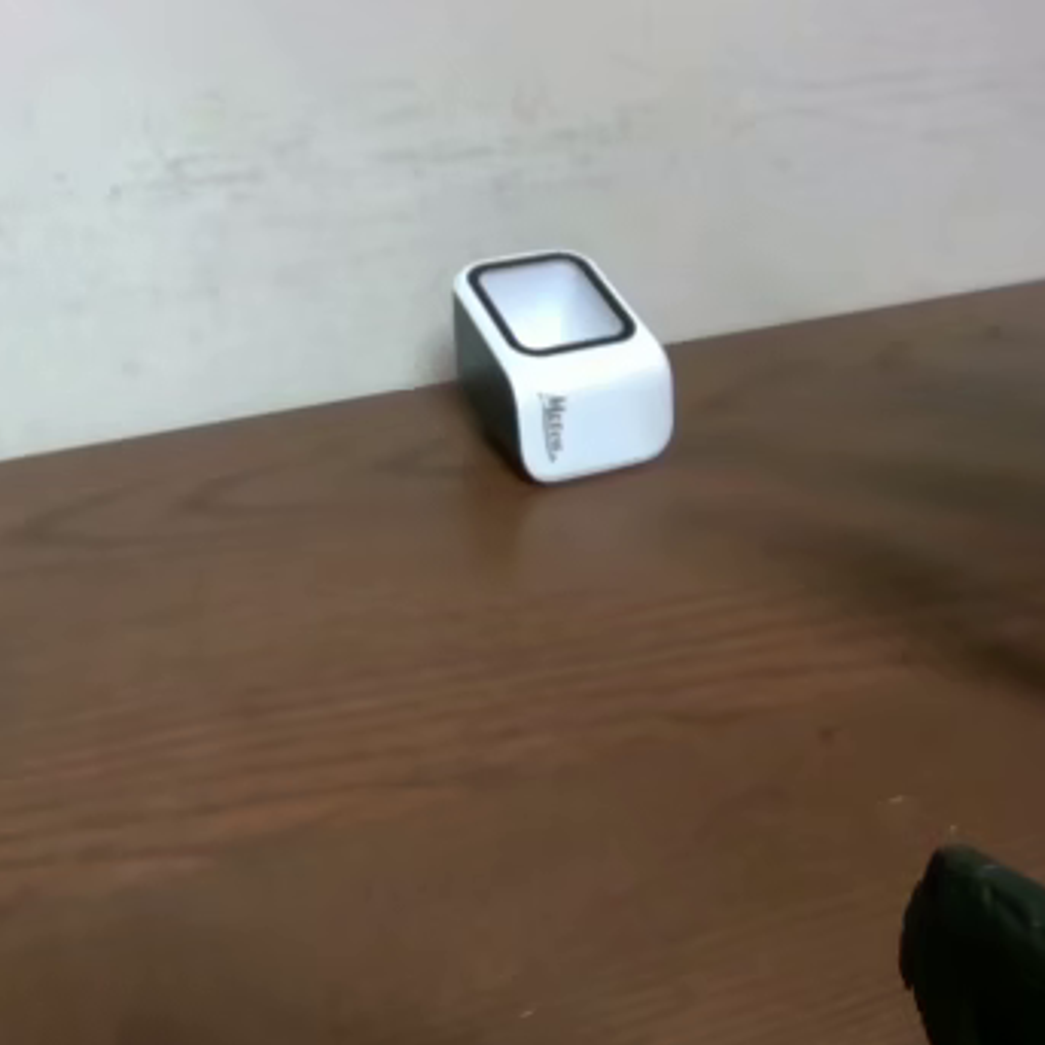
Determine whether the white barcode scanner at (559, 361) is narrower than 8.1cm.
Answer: No
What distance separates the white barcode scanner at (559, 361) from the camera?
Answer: 49.6cm
